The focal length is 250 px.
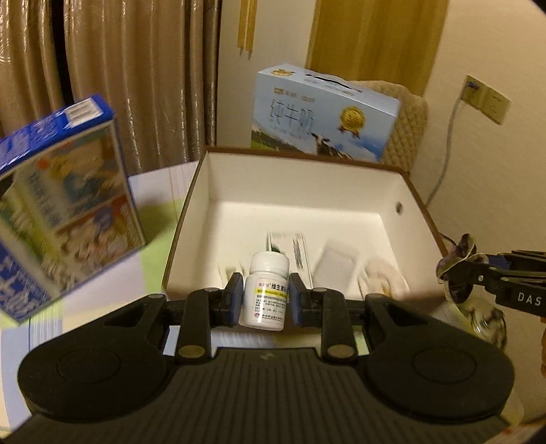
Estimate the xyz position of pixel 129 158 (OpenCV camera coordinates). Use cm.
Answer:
(-80.7, -34.5, 131.0)

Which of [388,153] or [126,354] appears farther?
[388,153]

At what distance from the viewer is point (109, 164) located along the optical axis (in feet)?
0.814

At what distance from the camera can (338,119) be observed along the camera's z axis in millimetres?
422

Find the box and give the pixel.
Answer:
(191, 212)

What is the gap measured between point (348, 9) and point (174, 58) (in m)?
0.918

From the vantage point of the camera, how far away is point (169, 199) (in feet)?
1.496

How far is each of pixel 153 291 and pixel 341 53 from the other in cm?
62.7

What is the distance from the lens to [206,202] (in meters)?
0.436

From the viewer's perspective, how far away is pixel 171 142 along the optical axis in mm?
1363

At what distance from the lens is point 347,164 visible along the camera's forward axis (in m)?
0.402

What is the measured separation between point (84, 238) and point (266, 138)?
0.400 m

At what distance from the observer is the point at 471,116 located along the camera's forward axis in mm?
563

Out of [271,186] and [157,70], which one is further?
[157,70]

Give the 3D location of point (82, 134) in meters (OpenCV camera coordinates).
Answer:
(-0.190, -0.084, 0.200)

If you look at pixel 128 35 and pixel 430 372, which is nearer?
pixel 430 372

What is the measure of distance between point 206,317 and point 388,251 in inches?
16.50

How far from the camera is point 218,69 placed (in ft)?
3.679
